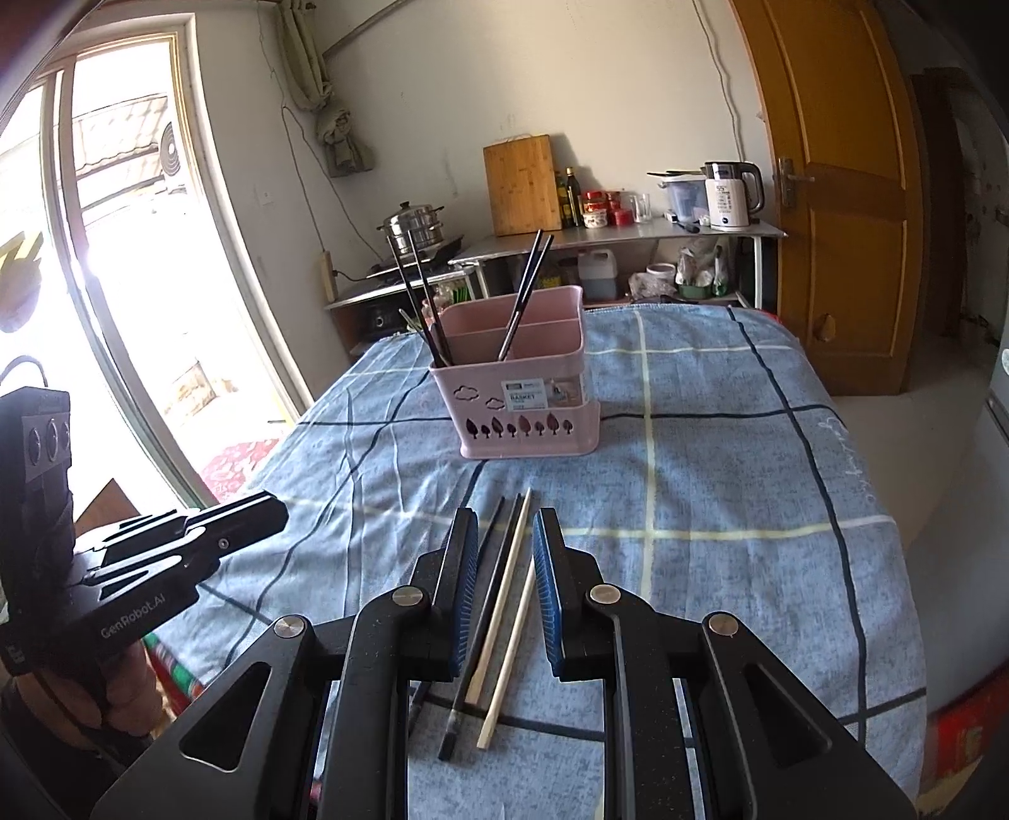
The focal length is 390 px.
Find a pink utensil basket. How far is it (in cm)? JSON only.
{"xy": [524, 395], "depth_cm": 35.5}
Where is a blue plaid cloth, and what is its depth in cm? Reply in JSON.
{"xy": [724, 479], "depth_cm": 29.3}
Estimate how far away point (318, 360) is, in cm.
157.0
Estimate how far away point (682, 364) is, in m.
0.458
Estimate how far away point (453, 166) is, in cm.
150.7
